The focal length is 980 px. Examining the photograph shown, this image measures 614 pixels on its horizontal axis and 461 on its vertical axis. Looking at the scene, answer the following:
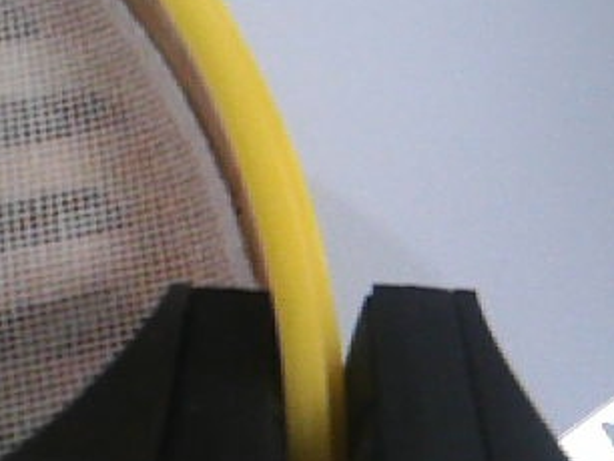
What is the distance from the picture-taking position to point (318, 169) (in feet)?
0.789

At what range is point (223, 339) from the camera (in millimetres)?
105

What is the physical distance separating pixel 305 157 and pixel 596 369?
8.7 centimetres

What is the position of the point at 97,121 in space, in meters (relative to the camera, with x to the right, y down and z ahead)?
(-0.035, -0.018, 0.163)

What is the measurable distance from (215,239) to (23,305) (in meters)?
0.031

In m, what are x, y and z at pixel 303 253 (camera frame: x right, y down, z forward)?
(0.000, 0.002, 0.106)

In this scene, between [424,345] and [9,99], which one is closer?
[424,345]

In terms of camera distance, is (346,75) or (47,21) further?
(346,75)

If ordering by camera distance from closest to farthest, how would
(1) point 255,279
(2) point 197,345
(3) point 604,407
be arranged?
(2) point 197,345
(1) point 255,279
(3) point 604,407

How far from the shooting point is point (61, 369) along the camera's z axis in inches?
6.03

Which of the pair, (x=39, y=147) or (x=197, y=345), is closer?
(x=197, y=345)

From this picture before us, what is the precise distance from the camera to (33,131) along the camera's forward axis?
0.163 meters

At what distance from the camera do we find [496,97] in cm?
24.8

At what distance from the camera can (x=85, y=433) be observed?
86mm

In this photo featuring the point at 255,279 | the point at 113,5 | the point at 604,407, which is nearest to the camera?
the point at 255,279

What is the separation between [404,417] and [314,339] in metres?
0.016

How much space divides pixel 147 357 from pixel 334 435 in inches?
0.82

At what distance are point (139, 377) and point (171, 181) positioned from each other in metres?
0.069

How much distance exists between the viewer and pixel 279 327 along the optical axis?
0.105 m

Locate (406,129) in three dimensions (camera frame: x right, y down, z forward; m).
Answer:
(0.025, -0.025, 0.245)

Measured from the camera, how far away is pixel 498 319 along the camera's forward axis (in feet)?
0.788

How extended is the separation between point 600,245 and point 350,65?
77 mm

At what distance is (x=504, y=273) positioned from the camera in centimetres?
24.2
